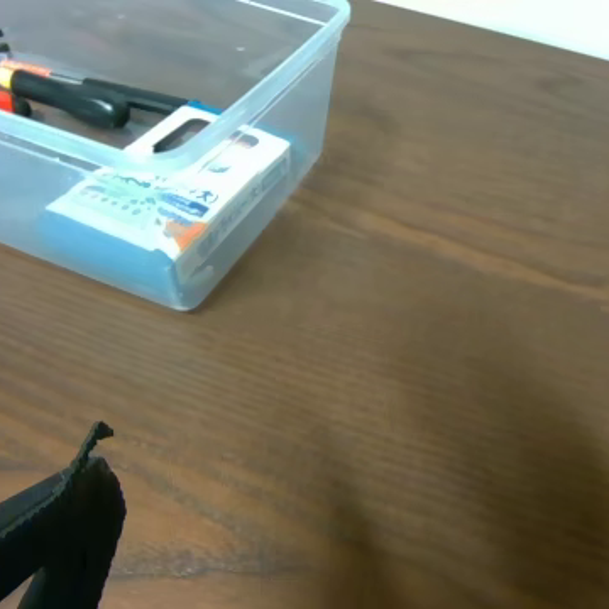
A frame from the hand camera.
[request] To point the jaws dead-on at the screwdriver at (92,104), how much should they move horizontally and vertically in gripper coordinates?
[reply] left: 7.4in, then up: 1.6in
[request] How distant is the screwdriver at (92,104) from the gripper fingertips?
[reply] 14.0in
